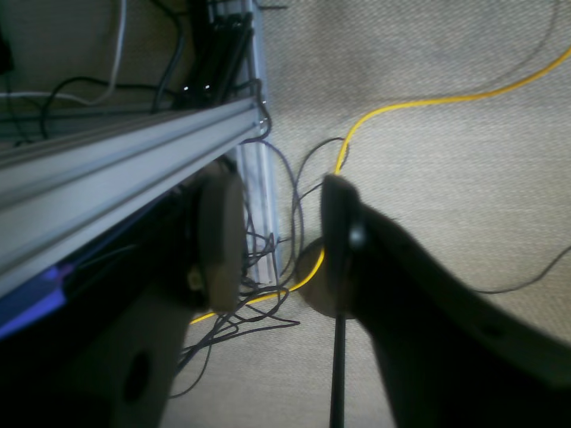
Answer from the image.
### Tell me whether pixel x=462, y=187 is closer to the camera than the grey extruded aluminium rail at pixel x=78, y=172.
no

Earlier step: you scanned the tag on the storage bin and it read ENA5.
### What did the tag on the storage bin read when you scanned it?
The tag on the storage bin read ENA5.

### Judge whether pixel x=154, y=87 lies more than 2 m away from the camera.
no

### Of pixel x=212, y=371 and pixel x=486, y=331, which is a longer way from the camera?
Pixel x=212, y=371 lies farther out.

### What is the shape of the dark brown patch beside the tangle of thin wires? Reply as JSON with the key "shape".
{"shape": "round"}

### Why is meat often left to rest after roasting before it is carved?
Resting helps the meat hold on to its juices when it is cut.

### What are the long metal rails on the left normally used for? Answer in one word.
Framing

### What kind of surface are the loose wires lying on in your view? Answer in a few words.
A greyish, carpet-like surface

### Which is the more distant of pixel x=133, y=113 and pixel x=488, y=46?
Pixel x=133, y=113 is the farther one.

